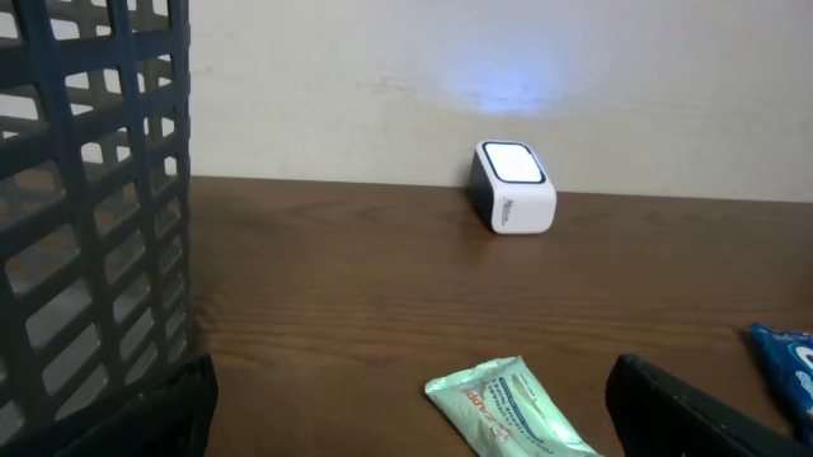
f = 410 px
end effector move to the green packet seen at (492, 399) (L/R, U/D, F/B)	Right: 57 mm, down: 153 mm, forward: 129 mm
required lateral move for the blue packet seen at (785, 348)	Right
the blue packet seen at (785, 348) forward separation from the jaw tips along the gripper's pointing direction	207 mm
measured fingertip distance to the white barcode scanner	435 mm
